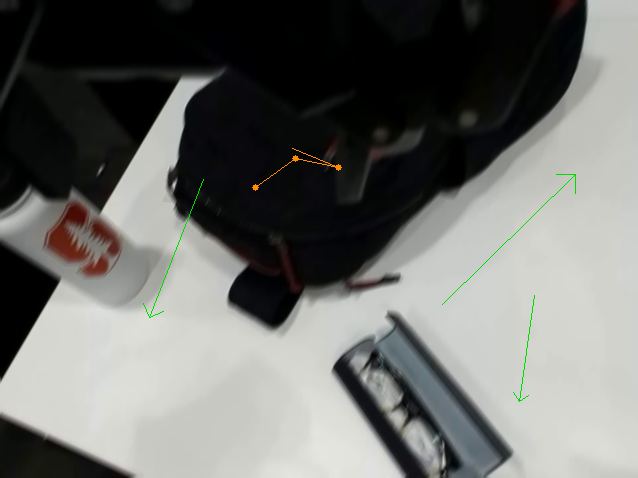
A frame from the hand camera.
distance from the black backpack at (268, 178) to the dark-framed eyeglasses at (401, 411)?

Around 0.264m.

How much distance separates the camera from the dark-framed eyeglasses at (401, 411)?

About 0.488m from the camera.

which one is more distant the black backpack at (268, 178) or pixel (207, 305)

My answer is pixel (207, 305).

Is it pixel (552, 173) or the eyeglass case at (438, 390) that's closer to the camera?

The eyeglass case at (438, 390) sits closer.

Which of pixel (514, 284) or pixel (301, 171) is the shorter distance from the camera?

Pixel (301, 171) is closer.

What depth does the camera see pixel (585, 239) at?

The camera is 0.552m from pixel (585, 239).

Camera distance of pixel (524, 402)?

About 0.484m from the camera.

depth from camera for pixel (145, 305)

Close to 0.623m.

